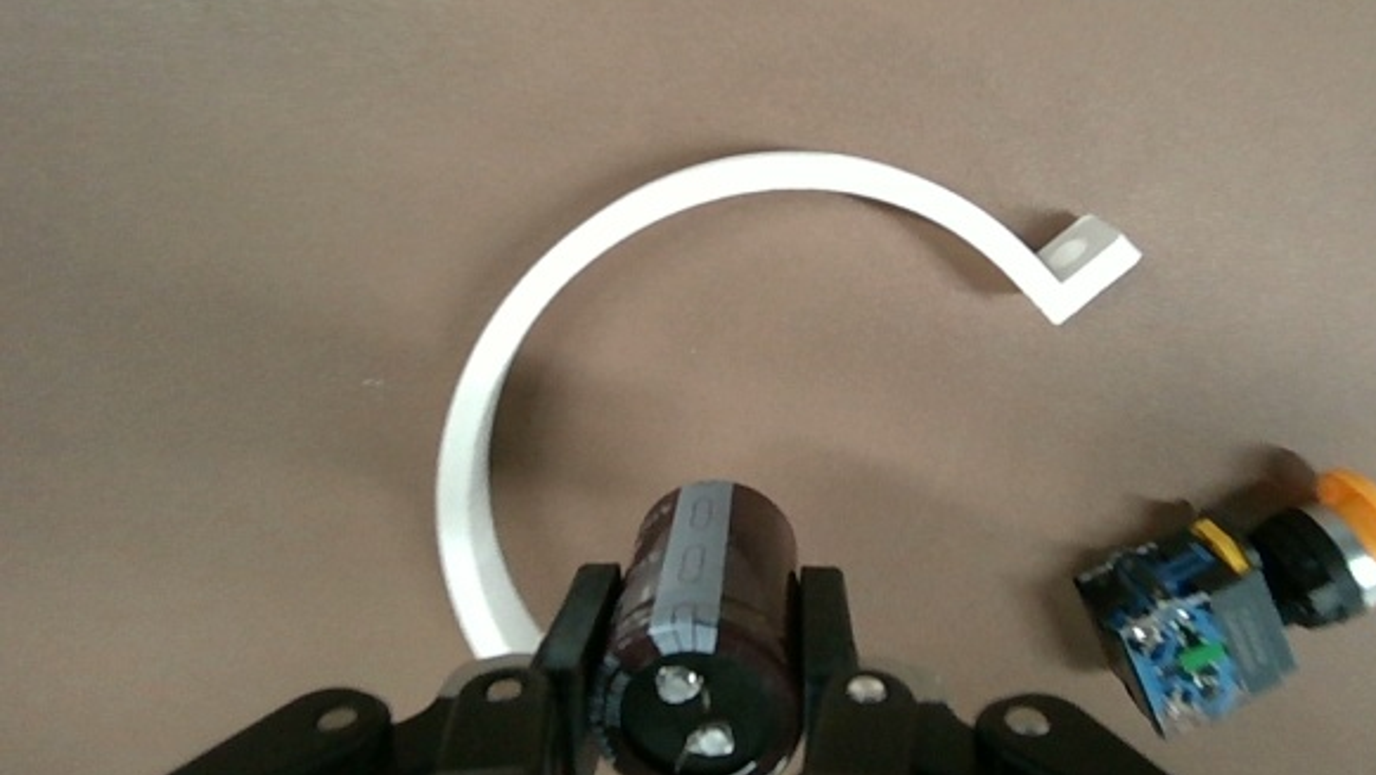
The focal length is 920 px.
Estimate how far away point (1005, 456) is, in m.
0.236
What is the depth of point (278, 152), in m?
0.204
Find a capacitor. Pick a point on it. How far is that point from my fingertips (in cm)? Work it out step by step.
Where the fingertips would meet: at (707, 653), depth ≈ 16.4 cm
Capacitor: at (697, 686), depth ≈ 12.0 cm
Forward = object depth − fingertip depth = 12.0 − 16.4 = -4.4 cm
Right of the fingertips ≈ 0.1 cm
Down from the fingertips ≈ -1.2 cm
Distance = √(forward² + right² + down²) = √((-4.4)² + 0.1² + (-1.2)²) = 4.6 cm
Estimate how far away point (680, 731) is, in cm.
12.2
